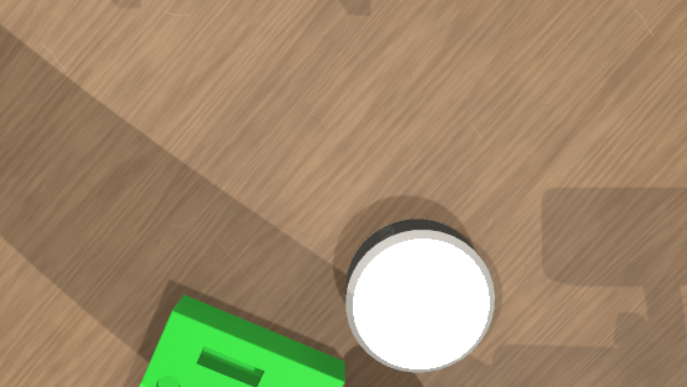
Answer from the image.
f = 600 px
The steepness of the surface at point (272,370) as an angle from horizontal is 0 deg.
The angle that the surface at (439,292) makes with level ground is 0 deg.
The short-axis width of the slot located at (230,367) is 12 millimeters.
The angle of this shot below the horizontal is 79 deg.
